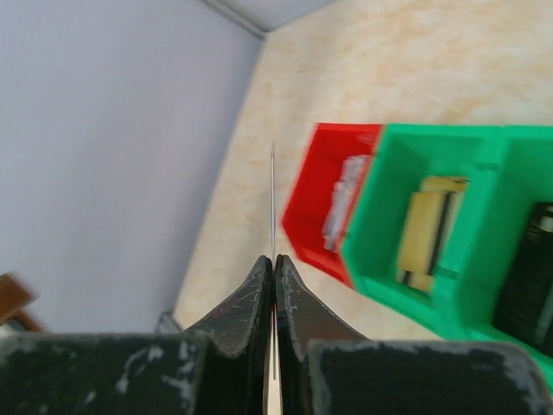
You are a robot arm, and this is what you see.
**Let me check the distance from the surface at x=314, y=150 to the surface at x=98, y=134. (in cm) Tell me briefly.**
My estimate is 50.8 cm.

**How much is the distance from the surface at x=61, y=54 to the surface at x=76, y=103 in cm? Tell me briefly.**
It's about 9.1 cm.

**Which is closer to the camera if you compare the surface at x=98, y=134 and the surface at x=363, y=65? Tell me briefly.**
The closer one is the surface at x=363, y=65.

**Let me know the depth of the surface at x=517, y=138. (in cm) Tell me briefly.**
27.0 cm from the camera.

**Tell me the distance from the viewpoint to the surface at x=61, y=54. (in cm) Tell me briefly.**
71.9 cm or so.

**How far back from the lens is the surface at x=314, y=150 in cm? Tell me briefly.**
I'd say 48.2 cm.

